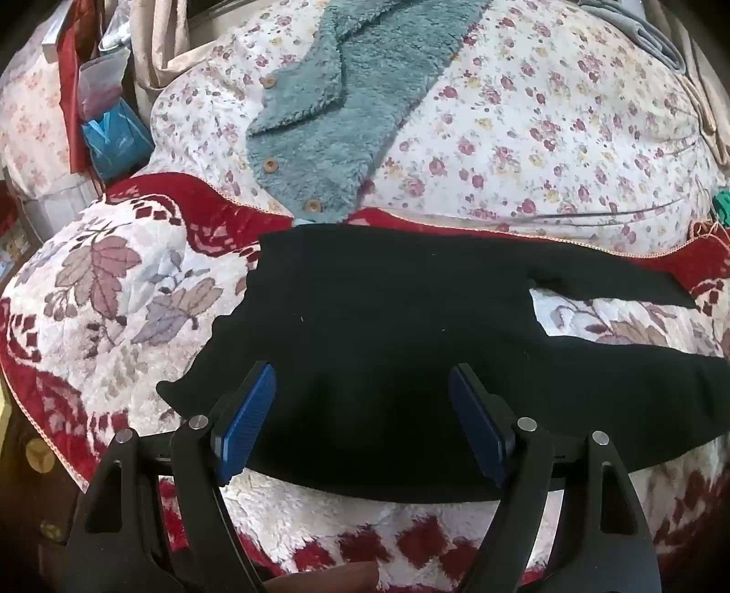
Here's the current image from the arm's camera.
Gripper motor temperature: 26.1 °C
Which is nearest the camera out of the point at (164, 212) and the point at (485, 397)? Answer in a sentence.

The point at (485, 397) is closer to the camera.

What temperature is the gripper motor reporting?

26.1 °C

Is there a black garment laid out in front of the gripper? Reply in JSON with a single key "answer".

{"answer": "yes"}

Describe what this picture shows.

A two-jawed gripper with blue pads is held over a black long-sleeved garment spread on a red-and-cream patterned blanket, with a fluffy teal item and a flower-print cloth behind it.

i need the depth for the point at (508, 369)
(Unit: inches) Answer in a sentence.

It's about 6.7 in away.

Camera distance of the floral quilt at (547, 127)? (Unit: inches) Answer in a sentence.

The floral quilt at (547, 127) sits about 13.5 in away.

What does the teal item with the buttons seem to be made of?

It seems to be made of a soft, fluffy fleece-like fabric.

